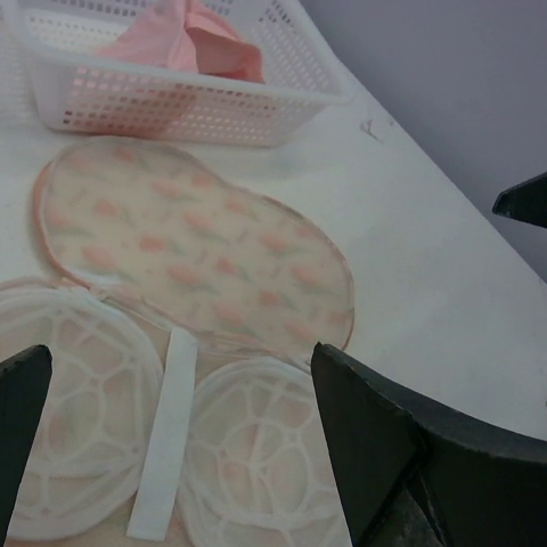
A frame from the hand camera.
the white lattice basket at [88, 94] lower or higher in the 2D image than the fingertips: Higher.
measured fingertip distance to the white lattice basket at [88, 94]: 0.295 metres.
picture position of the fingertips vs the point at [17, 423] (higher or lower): Higher.
